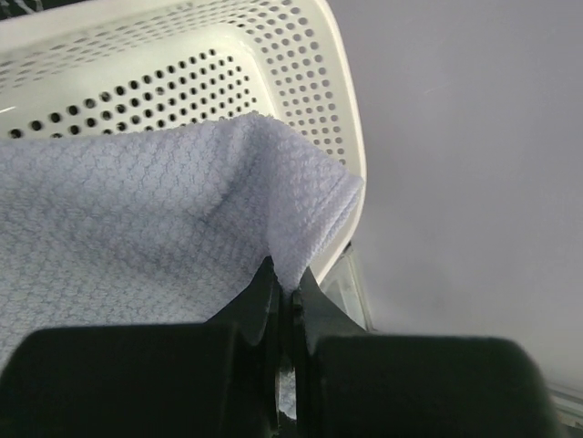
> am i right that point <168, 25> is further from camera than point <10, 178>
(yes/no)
Yes.
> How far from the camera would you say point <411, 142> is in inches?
15.6 inches.
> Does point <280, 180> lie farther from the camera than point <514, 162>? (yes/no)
No.
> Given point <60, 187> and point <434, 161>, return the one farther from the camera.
Point <434, 161>.
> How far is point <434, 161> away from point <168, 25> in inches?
11.8 inches.
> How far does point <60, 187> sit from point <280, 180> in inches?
3.6 inches.
